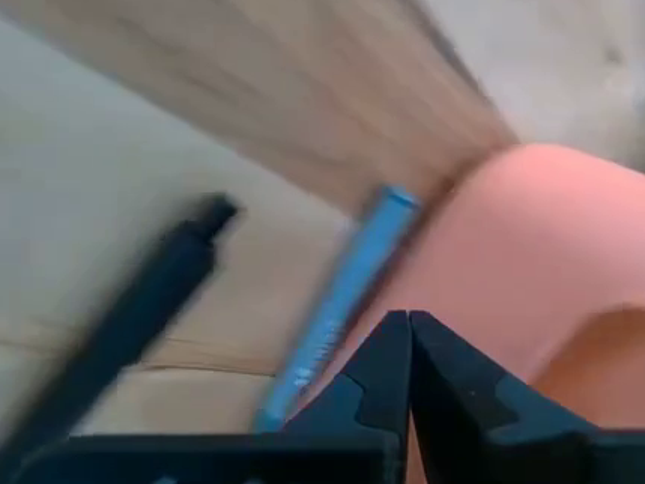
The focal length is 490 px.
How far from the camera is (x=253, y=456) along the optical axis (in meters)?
0.035

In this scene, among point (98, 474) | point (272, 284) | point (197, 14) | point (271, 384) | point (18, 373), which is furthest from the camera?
point (271, 384)

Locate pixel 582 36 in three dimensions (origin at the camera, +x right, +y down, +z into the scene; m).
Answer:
(0.072, -0.057, 0.128)

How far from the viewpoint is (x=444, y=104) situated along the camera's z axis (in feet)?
0.382

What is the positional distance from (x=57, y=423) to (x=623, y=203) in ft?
0.431

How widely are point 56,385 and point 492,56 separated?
0.120m

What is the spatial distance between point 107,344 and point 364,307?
6.8 centimetres

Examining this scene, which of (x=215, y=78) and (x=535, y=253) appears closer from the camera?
(x=215, y=78)

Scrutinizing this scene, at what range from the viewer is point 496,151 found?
0.138 meters

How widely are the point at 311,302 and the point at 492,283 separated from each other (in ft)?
0.161

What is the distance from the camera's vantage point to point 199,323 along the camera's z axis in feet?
0.386

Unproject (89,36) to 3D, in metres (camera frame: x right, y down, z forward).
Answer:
(-0.033, -0.029, 0.073)

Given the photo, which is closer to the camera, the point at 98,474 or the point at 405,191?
the point at 98,474

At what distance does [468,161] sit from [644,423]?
0.143m

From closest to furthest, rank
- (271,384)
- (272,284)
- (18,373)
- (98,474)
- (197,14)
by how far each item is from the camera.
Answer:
(98,474) → (197,14) → (18,373) → (272,284) → (271,384)

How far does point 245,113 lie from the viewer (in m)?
0.092

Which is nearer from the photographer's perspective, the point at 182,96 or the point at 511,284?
the point at 182,96

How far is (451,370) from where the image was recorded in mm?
74

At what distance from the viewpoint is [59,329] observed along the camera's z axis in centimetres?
9.9

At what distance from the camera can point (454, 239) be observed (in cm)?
12.3

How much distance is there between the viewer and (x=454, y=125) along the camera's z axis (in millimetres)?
123

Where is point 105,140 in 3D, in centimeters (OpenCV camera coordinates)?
(-3.5, -1.6, 8.3)

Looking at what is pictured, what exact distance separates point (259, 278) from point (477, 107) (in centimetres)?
7.0
